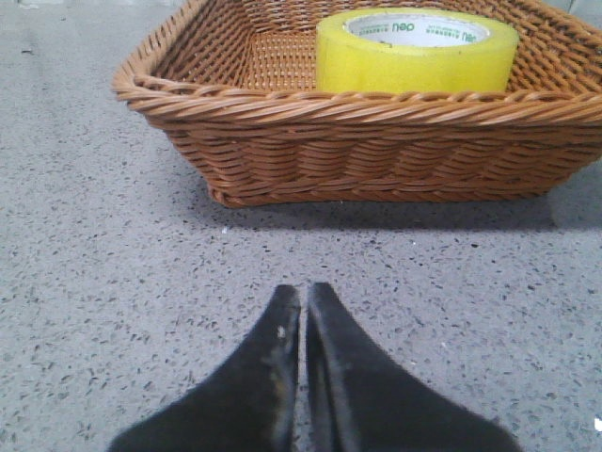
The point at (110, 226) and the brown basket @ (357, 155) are 122 millimetres apart.
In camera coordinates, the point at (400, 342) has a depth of 168 millimetres.
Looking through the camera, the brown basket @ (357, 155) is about 194 millimetres away.
